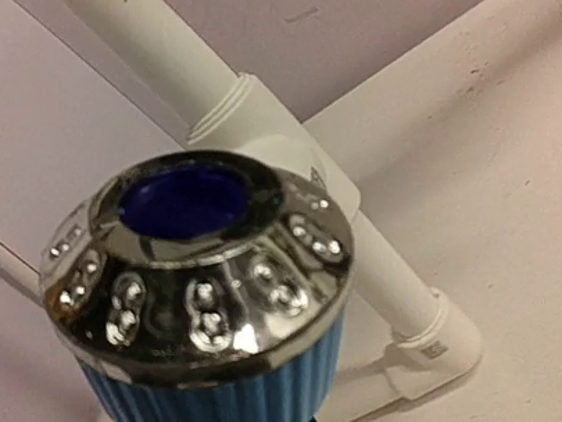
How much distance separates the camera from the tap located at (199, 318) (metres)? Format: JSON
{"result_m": 0.053}
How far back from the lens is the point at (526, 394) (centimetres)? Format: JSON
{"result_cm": 19.7}
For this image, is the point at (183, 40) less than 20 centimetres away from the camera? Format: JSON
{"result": true}
